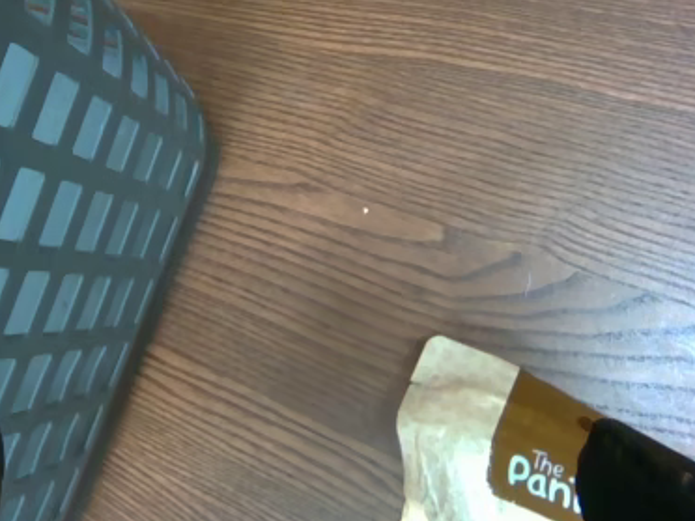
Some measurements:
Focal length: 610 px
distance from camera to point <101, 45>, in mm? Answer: 212 mm
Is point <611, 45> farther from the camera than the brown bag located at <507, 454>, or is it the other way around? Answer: point <611, 45>
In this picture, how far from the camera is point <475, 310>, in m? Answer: 0.322 m
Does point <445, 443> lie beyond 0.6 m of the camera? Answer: no
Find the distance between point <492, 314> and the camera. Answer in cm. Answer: 32.0 cm
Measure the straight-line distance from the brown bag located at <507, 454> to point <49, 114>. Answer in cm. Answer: 22.5 cm
